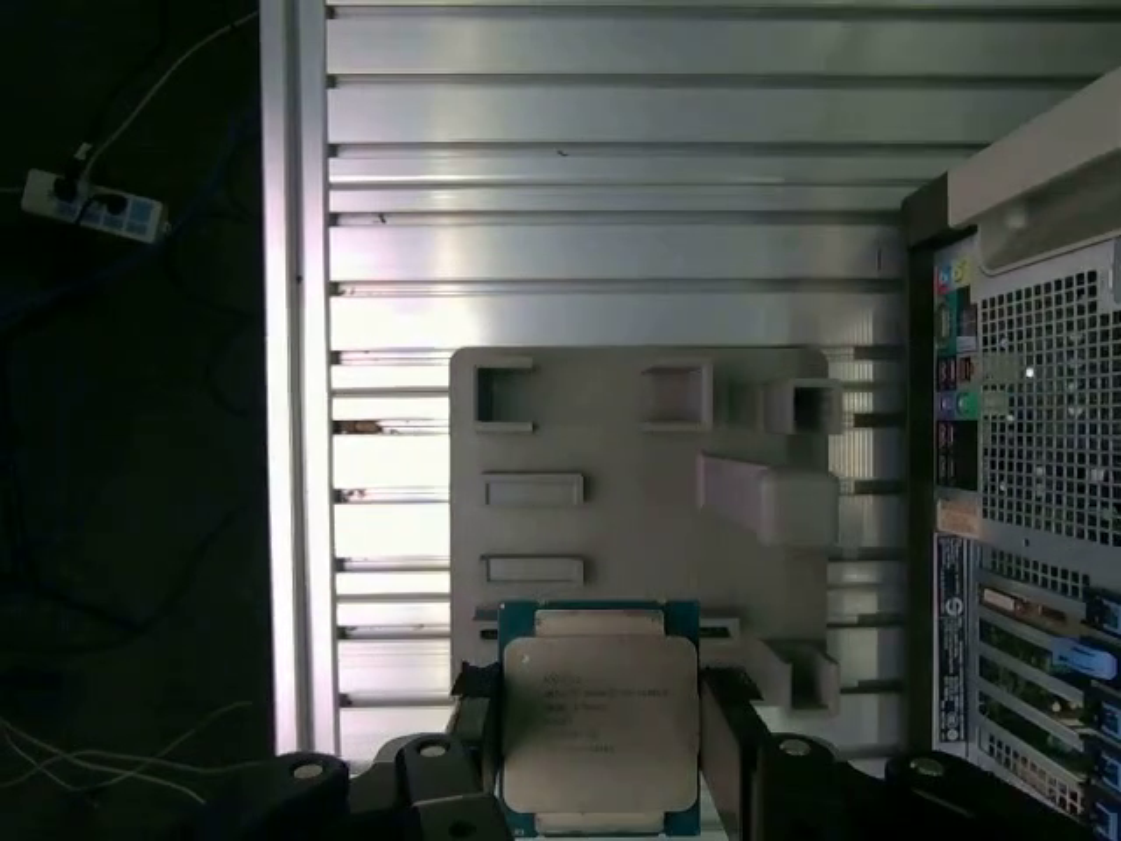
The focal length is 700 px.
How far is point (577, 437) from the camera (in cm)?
39.6
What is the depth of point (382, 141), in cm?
39.6
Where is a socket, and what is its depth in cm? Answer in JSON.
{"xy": [142, 223], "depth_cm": 117.6}
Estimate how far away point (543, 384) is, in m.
0.40
